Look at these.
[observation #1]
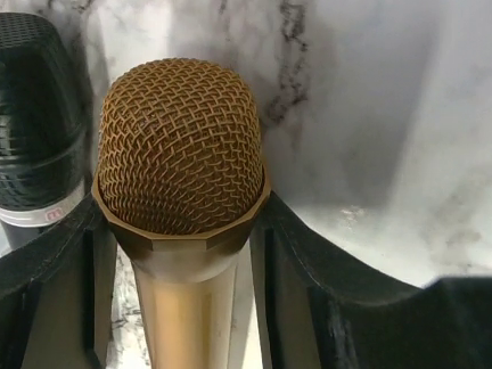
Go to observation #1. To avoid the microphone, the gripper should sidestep right.
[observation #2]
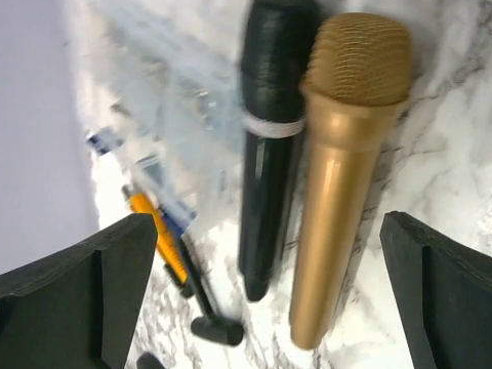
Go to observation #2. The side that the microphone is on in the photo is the right.
